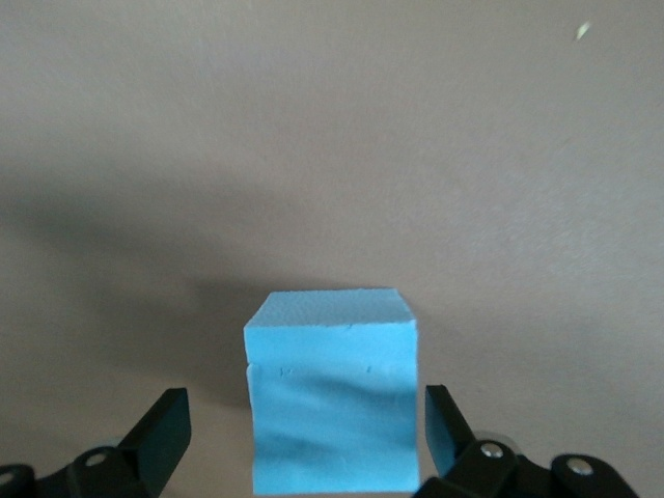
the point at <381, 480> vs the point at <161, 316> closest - the point at <381, 480>
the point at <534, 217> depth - 18 centimetres
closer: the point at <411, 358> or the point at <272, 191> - the point at <411, 358>
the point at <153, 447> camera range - 12 centimetres
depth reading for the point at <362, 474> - 13 centimetres
